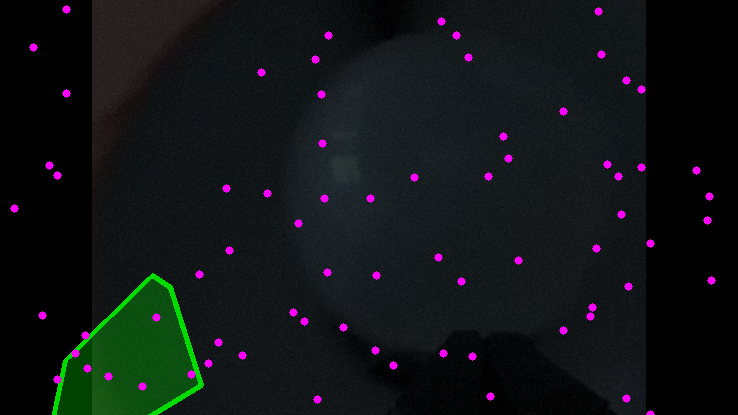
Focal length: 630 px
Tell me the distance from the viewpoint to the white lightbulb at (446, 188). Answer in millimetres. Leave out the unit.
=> 106
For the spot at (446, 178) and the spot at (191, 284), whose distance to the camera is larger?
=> spot at (191, 284)
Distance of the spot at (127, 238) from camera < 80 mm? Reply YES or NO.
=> NO.
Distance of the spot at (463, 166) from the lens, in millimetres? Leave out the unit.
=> 107
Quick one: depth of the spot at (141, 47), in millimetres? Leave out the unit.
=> 342
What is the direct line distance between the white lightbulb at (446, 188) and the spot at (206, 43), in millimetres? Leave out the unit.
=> 70
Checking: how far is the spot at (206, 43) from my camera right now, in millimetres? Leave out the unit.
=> 144
